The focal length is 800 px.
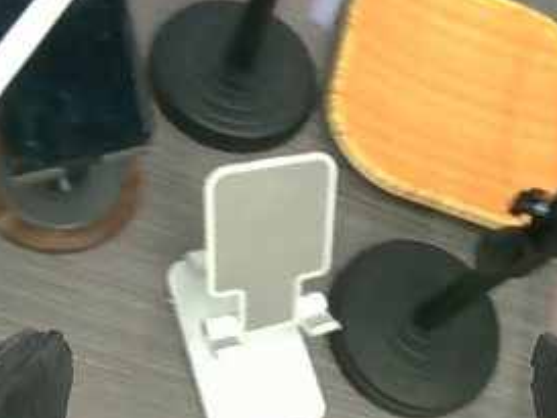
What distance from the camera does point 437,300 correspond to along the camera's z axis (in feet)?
1.466

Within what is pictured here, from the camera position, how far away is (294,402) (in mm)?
438

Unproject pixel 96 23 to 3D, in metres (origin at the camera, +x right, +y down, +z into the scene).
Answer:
(-0.085, -0.087, 0.388)

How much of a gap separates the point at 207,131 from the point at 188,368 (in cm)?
14.7

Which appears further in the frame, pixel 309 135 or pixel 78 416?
pixel 309 135

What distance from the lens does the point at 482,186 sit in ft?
1.753

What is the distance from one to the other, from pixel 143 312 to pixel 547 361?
331 mm

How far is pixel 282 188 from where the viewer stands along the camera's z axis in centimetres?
37.3

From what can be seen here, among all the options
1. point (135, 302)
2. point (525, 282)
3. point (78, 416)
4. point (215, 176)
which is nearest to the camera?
point (215, 176)

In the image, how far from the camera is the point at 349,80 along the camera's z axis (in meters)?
0.535

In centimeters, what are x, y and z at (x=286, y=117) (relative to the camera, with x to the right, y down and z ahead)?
(0.6, -5.8, 51.5)

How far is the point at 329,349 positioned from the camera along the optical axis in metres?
0.466

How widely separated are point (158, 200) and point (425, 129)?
0.192 meters

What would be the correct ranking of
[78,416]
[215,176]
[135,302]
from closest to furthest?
[215,176]
[78,416]
[135,302]

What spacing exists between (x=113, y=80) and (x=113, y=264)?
0.111 meters

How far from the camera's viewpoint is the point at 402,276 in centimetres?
48.4

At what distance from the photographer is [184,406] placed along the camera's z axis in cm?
42.9

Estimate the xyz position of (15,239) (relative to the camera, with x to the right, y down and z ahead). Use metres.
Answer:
(-0.142, 0.017, 0.441)

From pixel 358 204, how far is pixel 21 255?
0.207 meters

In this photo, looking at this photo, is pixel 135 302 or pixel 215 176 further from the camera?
pixel 135 302

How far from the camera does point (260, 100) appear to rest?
1.680 feet

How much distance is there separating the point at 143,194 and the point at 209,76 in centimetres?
8.7
